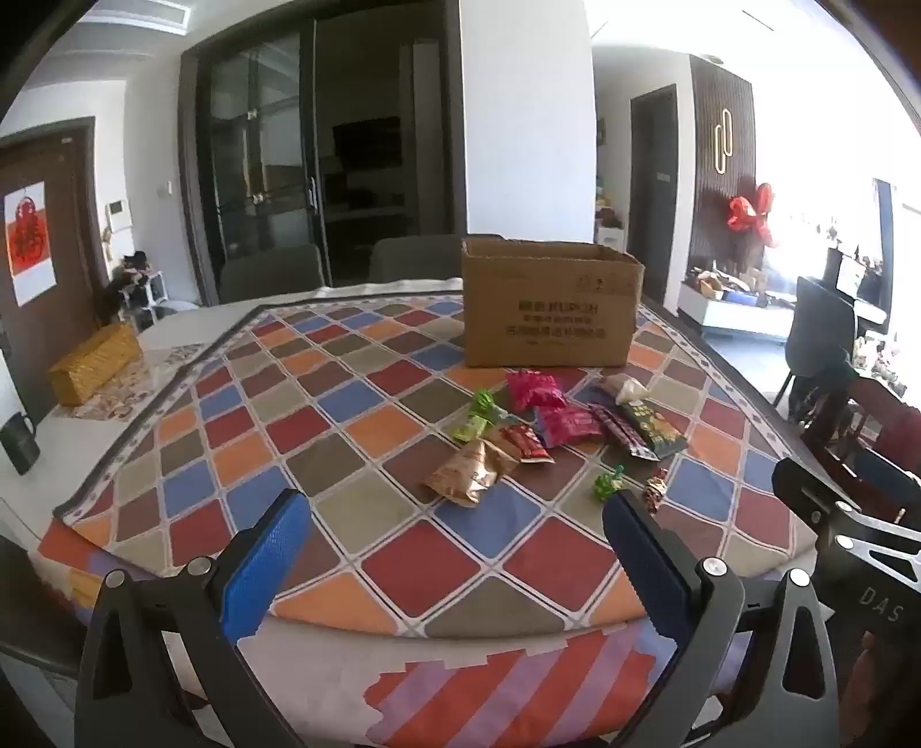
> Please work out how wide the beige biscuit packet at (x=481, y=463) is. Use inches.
1.6 in
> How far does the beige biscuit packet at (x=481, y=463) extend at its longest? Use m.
It's 0.057 m long.
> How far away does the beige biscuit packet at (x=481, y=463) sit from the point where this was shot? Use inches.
About 11.0 in.
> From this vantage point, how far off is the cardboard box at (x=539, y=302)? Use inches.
Its depth is about 16.5 in.
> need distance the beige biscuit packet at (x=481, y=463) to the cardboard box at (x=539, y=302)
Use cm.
I get 23.2 cm.
